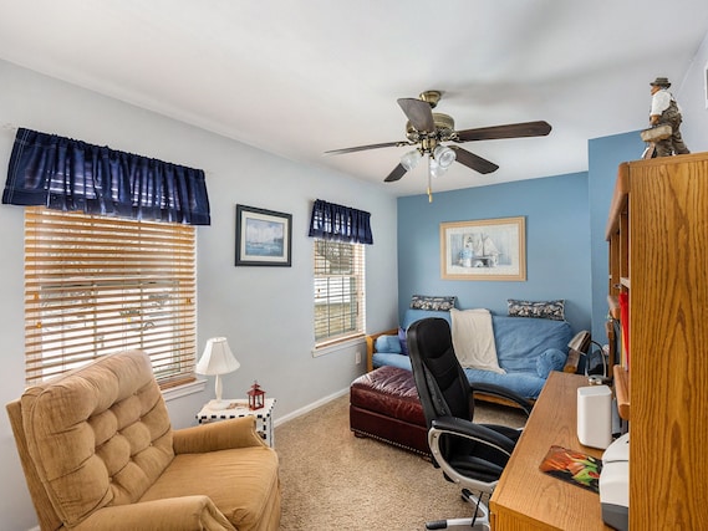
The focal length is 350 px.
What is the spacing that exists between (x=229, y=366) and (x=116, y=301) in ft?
2.60

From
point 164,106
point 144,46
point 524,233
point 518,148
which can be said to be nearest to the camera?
point 144,46

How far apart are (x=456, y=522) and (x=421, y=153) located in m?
2.05

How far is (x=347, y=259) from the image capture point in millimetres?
4222

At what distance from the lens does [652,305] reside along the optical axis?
71cm

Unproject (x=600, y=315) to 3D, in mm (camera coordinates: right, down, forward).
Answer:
(1941, 392, 2689)

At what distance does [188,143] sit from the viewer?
8.55 ft

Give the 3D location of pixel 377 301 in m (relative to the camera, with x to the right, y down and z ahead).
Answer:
(0.32, 0.47, 4.57)

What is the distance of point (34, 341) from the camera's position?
1941mm

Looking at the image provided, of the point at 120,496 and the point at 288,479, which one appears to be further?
the point at 288,479

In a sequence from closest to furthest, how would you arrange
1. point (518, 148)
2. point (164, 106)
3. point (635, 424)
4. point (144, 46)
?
point (635, 424) → point (144, 46) → point (164, 106) → point (518, 148)

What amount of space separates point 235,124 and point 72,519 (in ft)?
7.79

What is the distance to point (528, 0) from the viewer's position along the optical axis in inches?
53.1

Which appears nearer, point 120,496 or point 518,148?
point 120,496

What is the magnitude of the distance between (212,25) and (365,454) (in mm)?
2841

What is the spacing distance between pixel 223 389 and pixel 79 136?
1.95m

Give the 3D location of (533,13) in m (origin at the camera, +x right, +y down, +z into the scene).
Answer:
(0.74, -1.03, 1.42)

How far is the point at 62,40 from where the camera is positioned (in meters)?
1.71

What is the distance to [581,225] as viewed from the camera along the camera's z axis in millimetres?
3730

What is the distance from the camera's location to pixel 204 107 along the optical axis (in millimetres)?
2381

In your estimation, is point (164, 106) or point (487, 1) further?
point (164, 106)

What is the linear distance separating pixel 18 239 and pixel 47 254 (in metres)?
0.14

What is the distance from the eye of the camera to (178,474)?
1733mm
